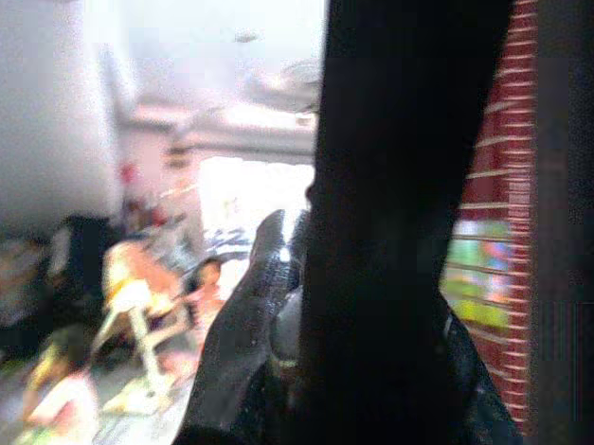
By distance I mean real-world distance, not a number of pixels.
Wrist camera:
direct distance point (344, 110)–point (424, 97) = 0.4 inches
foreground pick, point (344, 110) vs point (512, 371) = Point (344, 110)
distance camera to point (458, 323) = 2.7 inches
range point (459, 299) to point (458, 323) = 26.4 inches
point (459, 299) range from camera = 26.7 inches
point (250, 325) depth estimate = 2.5 inches
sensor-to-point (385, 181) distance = 2.2 inches
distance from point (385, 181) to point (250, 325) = 1.3 inches
